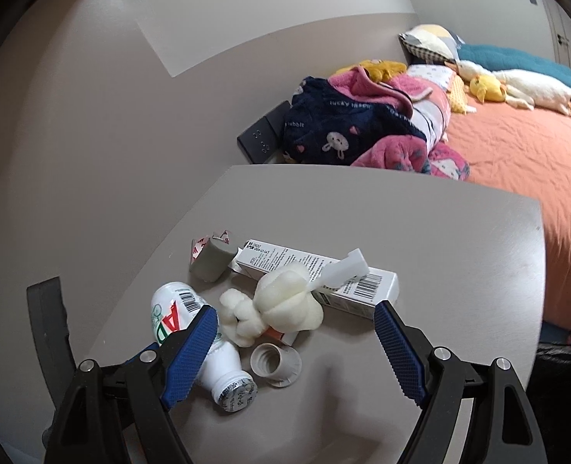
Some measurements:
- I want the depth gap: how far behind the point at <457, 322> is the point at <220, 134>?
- 303 mm
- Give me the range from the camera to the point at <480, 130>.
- 603 mm
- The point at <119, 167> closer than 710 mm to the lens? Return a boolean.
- True
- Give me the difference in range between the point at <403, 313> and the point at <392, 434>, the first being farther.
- 52 mm
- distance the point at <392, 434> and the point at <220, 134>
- 493 mm
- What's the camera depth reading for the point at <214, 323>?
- 110 mm
